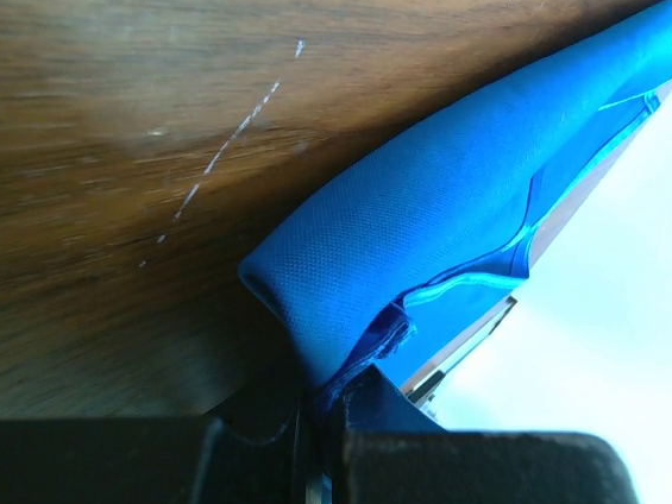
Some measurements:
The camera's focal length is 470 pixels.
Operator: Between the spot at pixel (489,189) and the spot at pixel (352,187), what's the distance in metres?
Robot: 0.034 m
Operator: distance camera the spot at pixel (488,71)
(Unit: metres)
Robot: 0.121 m
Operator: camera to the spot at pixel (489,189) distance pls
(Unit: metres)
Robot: 0.102 m
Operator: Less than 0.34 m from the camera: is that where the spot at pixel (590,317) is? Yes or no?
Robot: no
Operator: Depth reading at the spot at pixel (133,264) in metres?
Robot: 0.077 m
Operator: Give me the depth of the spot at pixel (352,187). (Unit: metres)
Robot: 0.090 m
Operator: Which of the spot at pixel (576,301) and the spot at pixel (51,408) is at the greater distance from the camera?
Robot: the spot at pixel (576,301)
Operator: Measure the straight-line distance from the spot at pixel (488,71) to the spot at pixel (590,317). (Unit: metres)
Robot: 0.587 m
